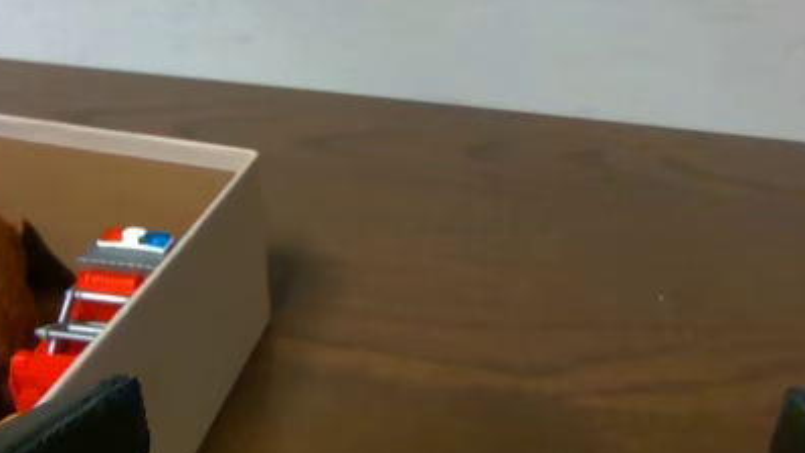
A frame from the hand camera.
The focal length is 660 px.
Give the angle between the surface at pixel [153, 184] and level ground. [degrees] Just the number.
88
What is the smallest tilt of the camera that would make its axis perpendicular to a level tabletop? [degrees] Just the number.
56
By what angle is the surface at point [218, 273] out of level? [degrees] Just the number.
90
